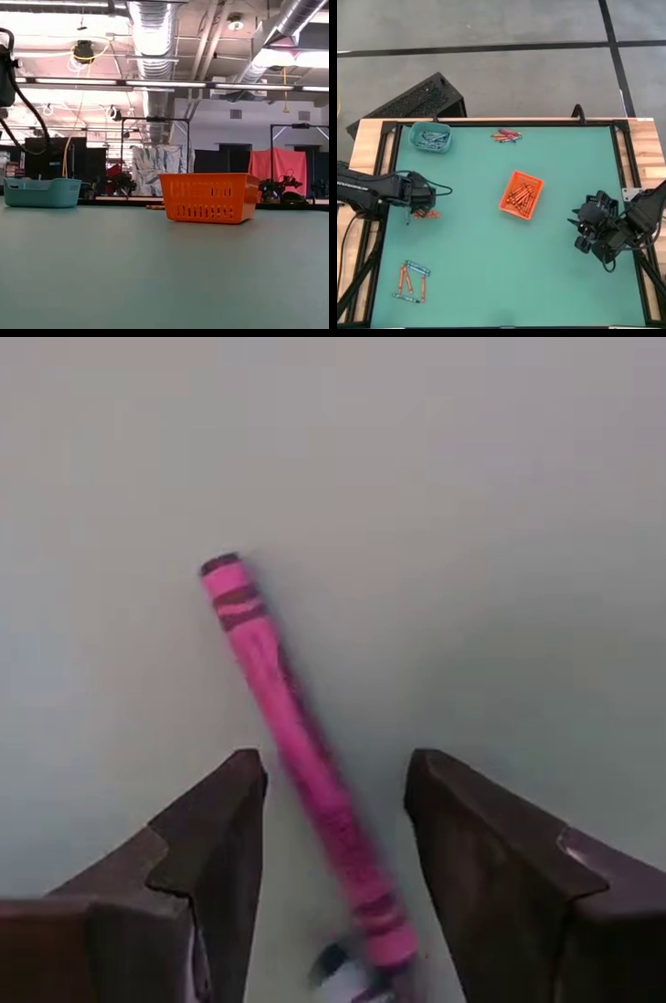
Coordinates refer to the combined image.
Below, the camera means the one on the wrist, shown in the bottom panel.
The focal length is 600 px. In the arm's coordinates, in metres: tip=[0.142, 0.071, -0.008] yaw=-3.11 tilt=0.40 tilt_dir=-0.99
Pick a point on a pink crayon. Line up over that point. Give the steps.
Pink crayon: pixel (297, 763)
Going straight down, the gripper lands at: (338, 779)
Error right in the image ≈ -0.007 m
Error up in the image ≈ 0.004 m
Image right, in the arm's axes = (cos(yaw), sin(yaw)) = (cos(-3.11), sin(-3.11)) = (-1.000, -0.032)
Image up, in the arm's axes = (-sin(yaw), cos(yaw)) = (0.032, -1.000)
Move = error right * image right + error up * image up = -0.007 * (-1.000, -0.032) + 0.004 * (0.032, -1.000) = (0.007, -0.004) m
Goal = tip + move = (0.142, 0.071) + (0.007, -0.004) = (0.149, 0.067) m
Distance to move = sqrt(0.007^2 + (-0.004)^2) = 0.008 m
Lined up to begin with (within 0.02 m)? 0.008 < 0.02, so yes
